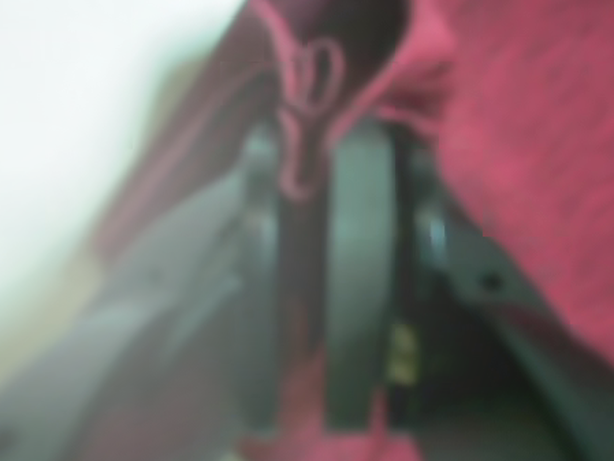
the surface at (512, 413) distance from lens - 0.075 metres
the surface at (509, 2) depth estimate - 0.154 metres
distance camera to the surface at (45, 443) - 0.064 metres
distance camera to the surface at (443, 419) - 0.093 metres
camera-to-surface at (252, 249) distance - 0.094 metres
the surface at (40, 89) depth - 0.149 metres
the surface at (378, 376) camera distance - 0.104 metres
